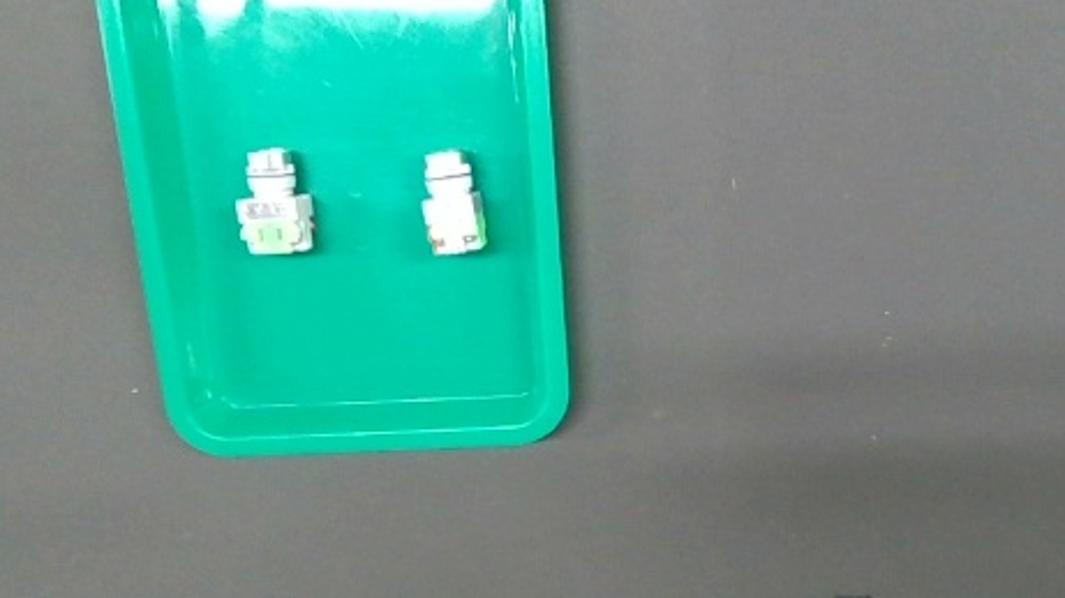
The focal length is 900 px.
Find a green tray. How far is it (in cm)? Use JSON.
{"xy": [370, 35], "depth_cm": 55.2}
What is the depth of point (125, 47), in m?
0.529
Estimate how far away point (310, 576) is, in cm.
63.6
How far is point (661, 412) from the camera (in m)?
0.605
